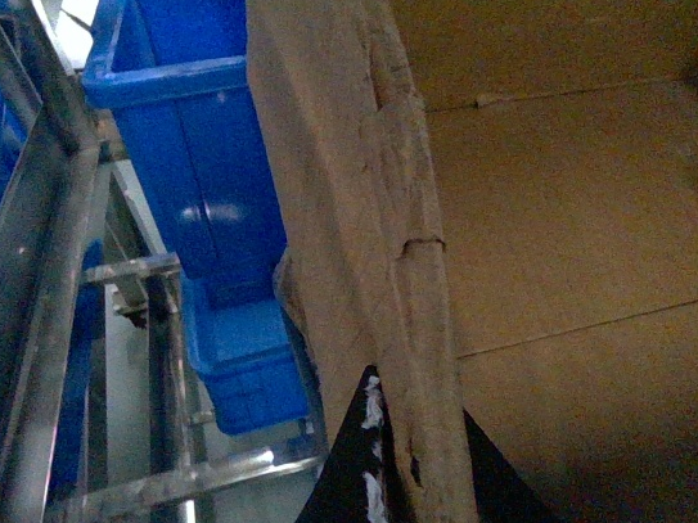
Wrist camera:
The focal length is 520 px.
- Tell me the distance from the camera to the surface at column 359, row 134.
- 8.2 cm
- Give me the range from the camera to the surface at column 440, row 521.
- 6.6 cm
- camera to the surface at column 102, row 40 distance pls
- 38.1 cm
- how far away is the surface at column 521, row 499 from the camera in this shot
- 6.4 cm
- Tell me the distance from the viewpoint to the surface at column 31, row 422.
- 36.5 cm
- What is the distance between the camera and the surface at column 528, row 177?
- 30.8 cm
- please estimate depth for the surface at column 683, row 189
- 31.2 cm
